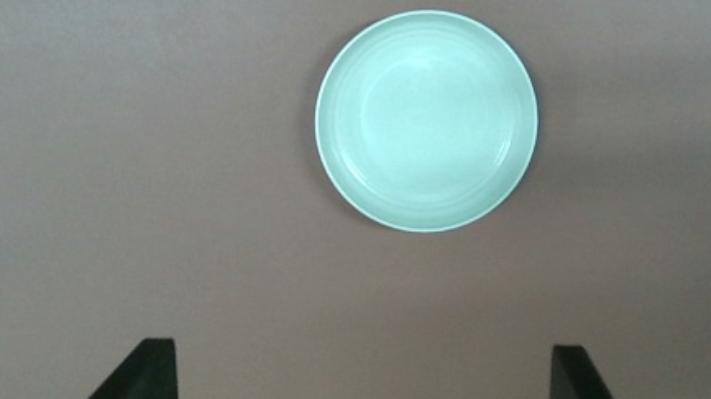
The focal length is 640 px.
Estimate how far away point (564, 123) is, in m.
0.53
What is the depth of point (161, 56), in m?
0.52
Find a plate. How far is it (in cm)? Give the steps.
Location: (426, 109)
Endpoints: (316, 120), (536, 120)
Span in pixels = 536 - 316 = 220 px
Physical span: about 17.8 cm
Distance from the camera = focal length * physical span / span in pixels = 640 * 17.8 / 220 = 51.8 cm
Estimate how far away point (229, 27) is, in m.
0.52
